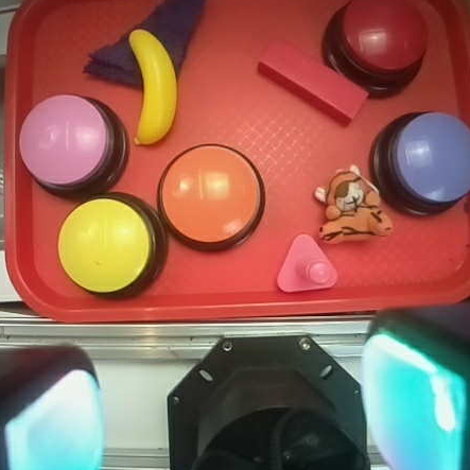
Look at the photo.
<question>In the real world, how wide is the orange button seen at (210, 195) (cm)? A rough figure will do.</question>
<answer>8 centimeters</answer>
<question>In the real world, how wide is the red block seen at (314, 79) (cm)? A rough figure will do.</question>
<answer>3 centimeters</answer>
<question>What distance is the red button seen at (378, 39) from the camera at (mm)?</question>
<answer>266 millimeters</answer>
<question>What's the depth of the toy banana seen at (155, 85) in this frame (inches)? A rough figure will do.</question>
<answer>10 inches</answer>
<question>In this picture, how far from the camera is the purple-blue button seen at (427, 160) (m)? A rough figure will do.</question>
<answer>0.26 meters</answer>
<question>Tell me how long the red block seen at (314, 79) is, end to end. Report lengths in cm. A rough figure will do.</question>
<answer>9 centimeters</answer>
